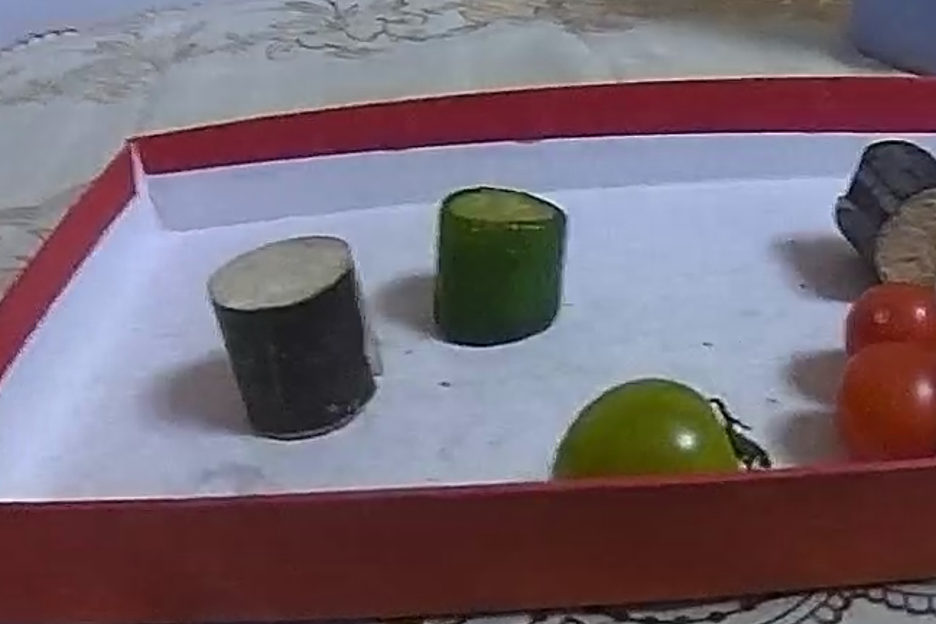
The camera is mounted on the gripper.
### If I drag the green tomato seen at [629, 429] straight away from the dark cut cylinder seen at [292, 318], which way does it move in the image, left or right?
right

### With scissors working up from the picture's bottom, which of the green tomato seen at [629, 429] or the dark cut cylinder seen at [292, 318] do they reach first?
the green tomato

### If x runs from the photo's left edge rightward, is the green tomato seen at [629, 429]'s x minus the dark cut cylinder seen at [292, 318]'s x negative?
no

